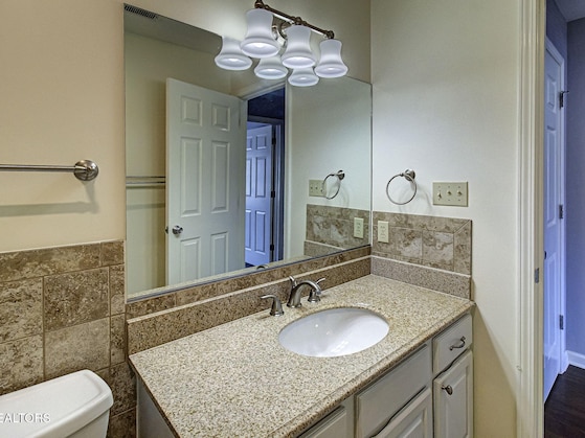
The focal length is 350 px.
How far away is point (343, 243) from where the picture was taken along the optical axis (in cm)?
176

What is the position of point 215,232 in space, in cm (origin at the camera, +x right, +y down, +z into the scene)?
(-29, 5, 128)

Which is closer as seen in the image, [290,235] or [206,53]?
[206,53]

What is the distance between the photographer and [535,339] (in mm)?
1354

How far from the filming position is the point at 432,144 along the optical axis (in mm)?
1580

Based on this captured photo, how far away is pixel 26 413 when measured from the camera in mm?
745

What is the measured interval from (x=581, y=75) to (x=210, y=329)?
2.81 metres

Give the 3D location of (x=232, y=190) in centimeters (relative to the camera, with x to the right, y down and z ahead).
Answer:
(-23, -11, 134)

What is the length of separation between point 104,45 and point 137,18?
14cm

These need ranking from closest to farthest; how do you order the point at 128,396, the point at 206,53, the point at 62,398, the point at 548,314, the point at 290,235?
the point at 62,398
the point at 128,396
the point at 206,53
the point at 290,235
the point at 548,314

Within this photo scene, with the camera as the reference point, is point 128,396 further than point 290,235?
No

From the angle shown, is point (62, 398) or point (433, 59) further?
point (433, 59)

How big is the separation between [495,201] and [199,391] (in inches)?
51.1

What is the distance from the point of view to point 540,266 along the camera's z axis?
138cm

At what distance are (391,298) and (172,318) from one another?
0.89 meters

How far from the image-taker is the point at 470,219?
1483 mm

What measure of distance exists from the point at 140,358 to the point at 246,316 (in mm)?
388

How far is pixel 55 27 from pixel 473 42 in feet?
4.94

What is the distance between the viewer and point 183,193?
1.19 metres

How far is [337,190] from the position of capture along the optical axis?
1769 mm

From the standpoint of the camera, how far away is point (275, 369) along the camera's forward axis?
36.1 inches

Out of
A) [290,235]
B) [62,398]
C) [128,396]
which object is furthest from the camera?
[290,235]

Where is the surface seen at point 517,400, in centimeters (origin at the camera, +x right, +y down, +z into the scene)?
(90, 73, 139)
